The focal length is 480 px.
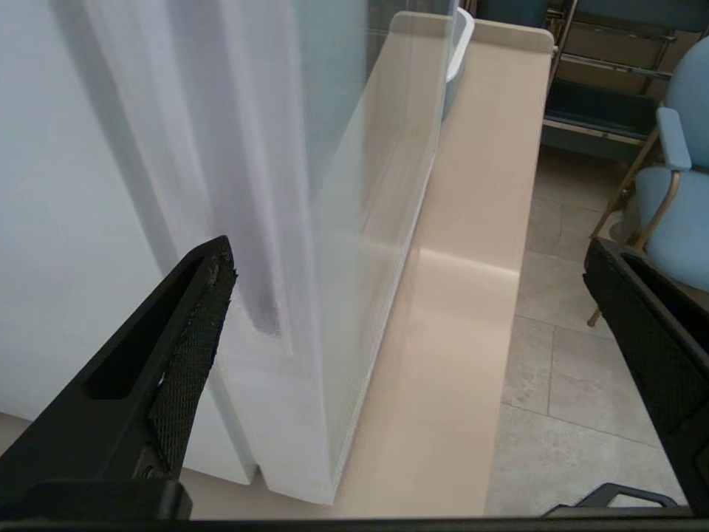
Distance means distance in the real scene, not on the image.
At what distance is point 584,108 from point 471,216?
183.4cm

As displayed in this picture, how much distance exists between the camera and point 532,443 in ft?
4.180

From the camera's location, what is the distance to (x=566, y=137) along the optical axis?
201.2cm

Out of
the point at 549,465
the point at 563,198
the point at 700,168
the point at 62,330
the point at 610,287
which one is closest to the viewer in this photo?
the point at 610,287

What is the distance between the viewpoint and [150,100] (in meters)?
0.103

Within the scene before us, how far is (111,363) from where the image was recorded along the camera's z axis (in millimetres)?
86

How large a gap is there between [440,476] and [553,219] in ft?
5.925

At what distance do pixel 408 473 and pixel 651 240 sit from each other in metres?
1.302

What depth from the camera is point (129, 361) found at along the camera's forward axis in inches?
3.51

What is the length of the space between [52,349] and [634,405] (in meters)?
1.554

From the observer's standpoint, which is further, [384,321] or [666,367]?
[384,321]

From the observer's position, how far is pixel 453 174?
1.822 ft

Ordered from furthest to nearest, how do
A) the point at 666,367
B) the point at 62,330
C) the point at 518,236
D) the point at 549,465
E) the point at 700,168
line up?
1. the point at 700,168
2. the point at 549,465
3. the point at 518,236
4. the point at 62,330
5. the point at 666,367

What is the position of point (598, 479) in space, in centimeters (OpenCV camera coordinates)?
(63.9, 56.0, 122.4)

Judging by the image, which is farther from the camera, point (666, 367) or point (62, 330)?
point (62, 330)

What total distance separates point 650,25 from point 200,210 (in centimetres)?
204.0

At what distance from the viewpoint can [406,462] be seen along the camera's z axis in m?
0.320

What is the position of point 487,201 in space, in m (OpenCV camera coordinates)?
(0.145, -0.071, 0.522)

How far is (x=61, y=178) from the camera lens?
12.8 centimetres

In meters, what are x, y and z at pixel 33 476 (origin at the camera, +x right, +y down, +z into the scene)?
(-0.044, 0.029, 0.067)

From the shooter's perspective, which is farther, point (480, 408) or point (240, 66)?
point (480, 408)

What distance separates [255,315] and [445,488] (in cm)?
21.8

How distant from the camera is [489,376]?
1.202 ft
